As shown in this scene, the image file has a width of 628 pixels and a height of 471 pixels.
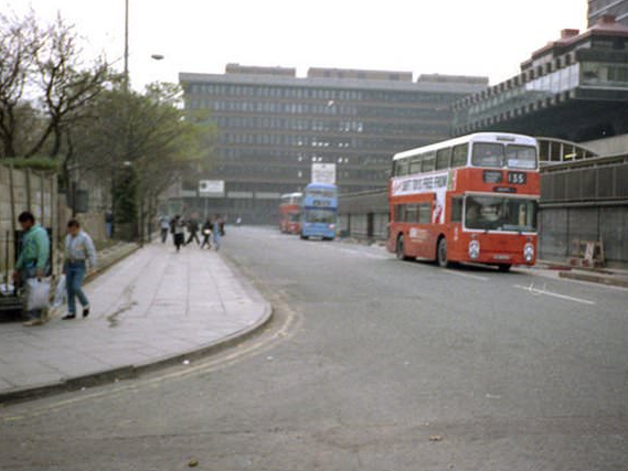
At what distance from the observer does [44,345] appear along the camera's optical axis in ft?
26.4

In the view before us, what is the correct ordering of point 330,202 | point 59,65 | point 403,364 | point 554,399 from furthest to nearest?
1. point 330,202
2. point 59,65
3. point 403,364
4. point 554,399

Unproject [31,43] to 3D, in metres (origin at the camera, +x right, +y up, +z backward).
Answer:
(-9.76, 6.67, -24.14)

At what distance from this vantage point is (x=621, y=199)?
2280 centimetres

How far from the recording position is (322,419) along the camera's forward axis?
5.18 meters

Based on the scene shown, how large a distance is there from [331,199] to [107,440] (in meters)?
46.3

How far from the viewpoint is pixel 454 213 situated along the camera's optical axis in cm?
2052

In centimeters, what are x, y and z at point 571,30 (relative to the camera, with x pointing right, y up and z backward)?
(2812, 2246, -7225)

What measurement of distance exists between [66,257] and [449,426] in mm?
7247

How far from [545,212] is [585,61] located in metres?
33.2

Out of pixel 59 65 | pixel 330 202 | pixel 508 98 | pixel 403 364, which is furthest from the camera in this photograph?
pixel 508 98

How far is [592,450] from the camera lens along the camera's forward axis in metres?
4.36

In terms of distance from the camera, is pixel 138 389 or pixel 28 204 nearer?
pixel 138 389

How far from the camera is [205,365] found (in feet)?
24.0

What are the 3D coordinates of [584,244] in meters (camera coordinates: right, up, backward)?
(10.32, -0.34, -25.32)

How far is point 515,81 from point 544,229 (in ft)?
144

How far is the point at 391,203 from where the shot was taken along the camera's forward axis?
2709 centimetres

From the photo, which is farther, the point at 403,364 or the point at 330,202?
the point at 330,202

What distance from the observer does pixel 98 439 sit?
15.8ft

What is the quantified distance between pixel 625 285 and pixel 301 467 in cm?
1543

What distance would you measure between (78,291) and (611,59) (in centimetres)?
5612

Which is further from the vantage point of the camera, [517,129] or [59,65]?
[517,129]

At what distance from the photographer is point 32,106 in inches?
1218
